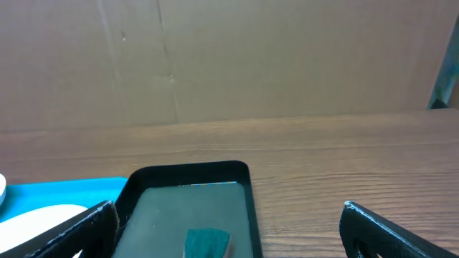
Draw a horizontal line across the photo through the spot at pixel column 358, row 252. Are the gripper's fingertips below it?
nope

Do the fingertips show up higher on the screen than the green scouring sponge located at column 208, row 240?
yep

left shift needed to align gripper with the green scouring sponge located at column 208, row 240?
yep

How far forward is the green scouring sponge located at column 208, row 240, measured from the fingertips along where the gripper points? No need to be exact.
11 centimetres

